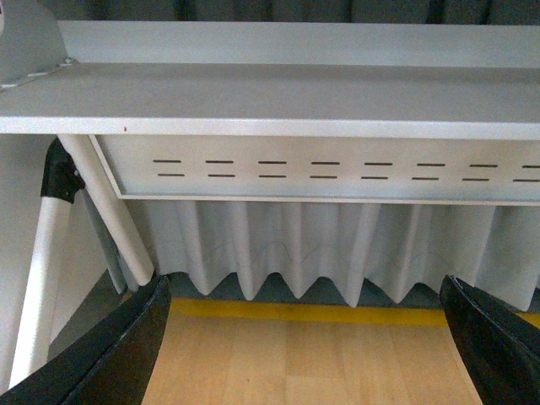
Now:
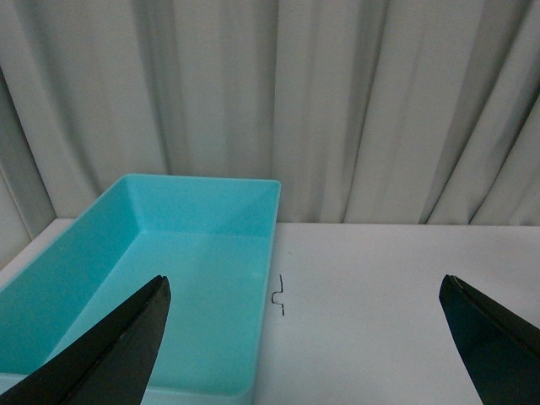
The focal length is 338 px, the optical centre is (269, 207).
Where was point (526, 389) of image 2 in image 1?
on the gripper
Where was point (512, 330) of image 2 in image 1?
on the gripper
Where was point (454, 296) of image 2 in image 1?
on the gripper
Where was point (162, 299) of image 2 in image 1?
on the gripper
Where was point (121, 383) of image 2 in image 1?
on the gripper
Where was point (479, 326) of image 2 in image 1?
on the gripper
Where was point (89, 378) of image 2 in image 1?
on the gripper
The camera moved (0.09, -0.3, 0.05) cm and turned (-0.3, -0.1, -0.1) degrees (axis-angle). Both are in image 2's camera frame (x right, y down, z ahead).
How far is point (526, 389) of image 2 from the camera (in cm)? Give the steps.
Same point in image 1: it moves with the camera, so can't triangulate
Depth by eye ~ 7.2 cm
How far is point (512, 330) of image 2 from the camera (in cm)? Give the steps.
Same point in image 1: it moves with the camera, so can't triangulate
Depth by eye ~ 7.6 cm
